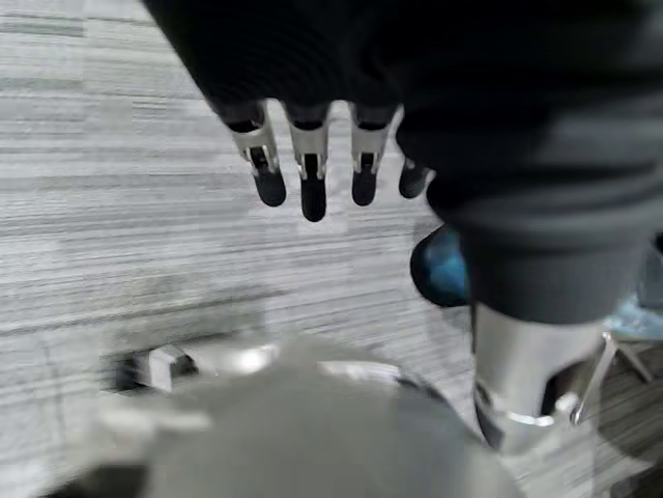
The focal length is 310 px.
Camera distance of the spot at 55,180, in centimeters? Just the number. Answer: 50.2
Camera distance of the spot at 53,39, in centimeters? Just the number. Answer: 54.9
Camera distance of the spot at 174,115, in centimeters? Just the number. Answer: 59.0
Camera distance of the spot at 201,61, in centimeters? Just the number. Answer: 7.3
